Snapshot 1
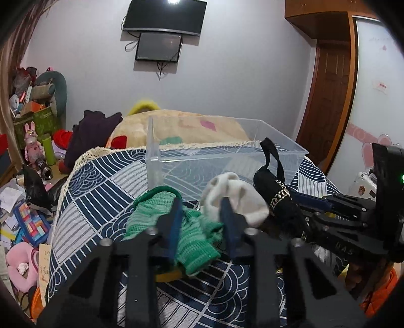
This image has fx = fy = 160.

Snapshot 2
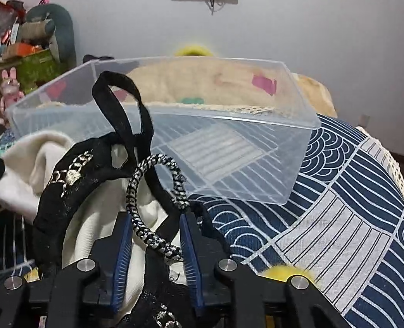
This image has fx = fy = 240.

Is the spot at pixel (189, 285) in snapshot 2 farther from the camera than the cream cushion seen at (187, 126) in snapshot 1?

no

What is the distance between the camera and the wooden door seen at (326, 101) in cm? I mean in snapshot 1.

150 centimetres

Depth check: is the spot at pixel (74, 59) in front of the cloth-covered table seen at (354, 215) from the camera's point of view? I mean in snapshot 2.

no

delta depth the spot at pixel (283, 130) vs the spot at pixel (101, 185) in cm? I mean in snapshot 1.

185 centimetres

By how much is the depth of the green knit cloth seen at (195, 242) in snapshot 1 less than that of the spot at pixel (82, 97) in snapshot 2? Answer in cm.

18 centimetres

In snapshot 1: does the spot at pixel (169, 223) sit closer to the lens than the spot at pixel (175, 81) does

yes

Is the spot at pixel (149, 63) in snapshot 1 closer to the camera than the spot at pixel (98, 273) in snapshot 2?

no

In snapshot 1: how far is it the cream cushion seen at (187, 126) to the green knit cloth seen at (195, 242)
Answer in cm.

25 centimetres

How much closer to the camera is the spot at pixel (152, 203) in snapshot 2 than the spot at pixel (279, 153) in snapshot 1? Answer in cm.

5 centimetres

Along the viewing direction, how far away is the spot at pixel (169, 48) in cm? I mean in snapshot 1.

108 centimetres

